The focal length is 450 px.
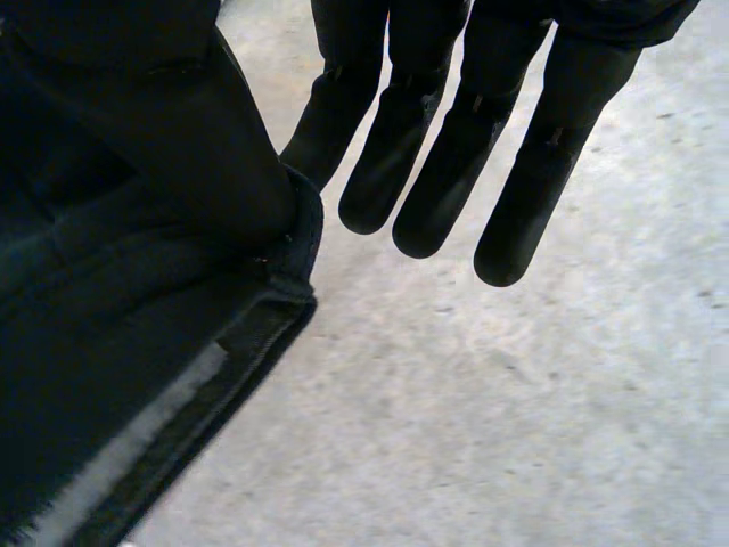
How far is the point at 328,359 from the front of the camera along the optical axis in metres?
0.711

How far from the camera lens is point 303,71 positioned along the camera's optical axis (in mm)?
881

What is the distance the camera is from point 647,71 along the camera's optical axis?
0.803 metres

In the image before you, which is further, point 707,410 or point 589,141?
point 589,141

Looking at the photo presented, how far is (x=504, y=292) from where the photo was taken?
71.4 centimetres

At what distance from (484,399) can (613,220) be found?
1.189ft

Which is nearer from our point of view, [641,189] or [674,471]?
[674,471]

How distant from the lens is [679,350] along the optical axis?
0.663m

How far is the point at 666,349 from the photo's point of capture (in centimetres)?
66.5

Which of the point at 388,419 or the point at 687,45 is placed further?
the point at 687,45

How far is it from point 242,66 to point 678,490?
1023mm

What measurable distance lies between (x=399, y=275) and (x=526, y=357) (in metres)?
0.234

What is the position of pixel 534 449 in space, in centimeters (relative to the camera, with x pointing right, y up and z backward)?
(25.1, -25.9, -64.3)

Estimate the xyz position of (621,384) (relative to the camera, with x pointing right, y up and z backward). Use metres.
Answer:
(0.385, -0.169, -0.656)

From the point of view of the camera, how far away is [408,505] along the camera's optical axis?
0.639 m

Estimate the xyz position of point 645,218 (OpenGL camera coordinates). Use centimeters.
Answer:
(46.5, 8.4, -72.7)

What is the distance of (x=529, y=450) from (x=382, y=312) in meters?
0.294

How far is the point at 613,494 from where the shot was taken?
61.7 centimetres

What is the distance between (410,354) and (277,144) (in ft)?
1.497

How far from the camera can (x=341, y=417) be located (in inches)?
26.91

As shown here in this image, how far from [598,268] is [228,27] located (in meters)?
0.855
